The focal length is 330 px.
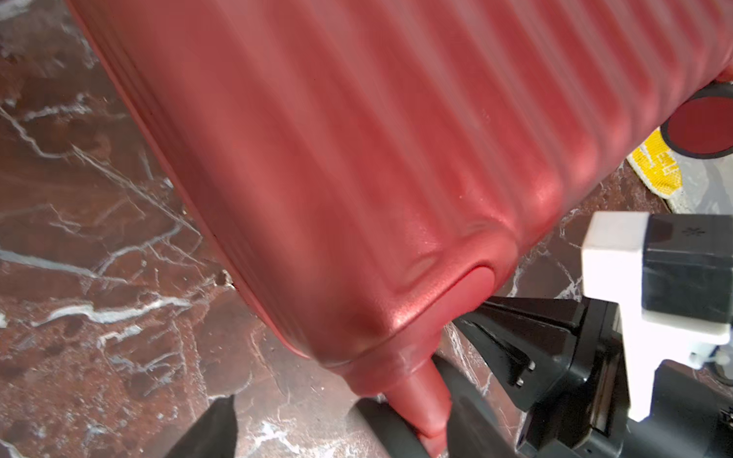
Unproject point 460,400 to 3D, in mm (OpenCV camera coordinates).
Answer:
(25, 44, 93)

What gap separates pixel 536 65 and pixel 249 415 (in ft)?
1.11

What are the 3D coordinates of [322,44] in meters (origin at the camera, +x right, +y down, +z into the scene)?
(-0.017, -0.065, 0.124)

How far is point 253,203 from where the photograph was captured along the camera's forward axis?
0.11m

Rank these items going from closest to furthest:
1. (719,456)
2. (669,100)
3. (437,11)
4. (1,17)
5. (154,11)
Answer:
(154,11) < (437,11) < (719,456) < (669,100) < (1,17)

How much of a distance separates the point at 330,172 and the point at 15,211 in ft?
1.11

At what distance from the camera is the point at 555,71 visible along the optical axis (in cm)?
16.6

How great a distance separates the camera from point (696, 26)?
0.683ft

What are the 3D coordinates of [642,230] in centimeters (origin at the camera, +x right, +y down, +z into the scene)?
(11.3, 0.0, 14.6)

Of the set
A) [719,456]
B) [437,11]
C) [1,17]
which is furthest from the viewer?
[1,17]

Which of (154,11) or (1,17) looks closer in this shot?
(154,11)

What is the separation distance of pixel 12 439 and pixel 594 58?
475mm

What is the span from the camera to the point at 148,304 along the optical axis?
0.29 metres

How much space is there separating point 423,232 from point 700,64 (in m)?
0.21

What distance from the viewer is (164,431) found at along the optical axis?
282mm

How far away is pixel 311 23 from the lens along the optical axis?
4.86 inches

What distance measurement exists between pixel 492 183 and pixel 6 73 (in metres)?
0.44

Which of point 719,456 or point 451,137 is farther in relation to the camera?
point 719,456

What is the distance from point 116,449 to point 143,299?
120 mm

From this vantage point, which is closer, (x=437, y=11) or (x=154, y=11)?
(x=154, y=11)

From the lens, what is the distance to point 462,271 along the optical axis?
0.13m

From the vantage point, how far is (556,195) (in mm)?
155

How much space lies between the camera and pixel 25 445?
0.25 m
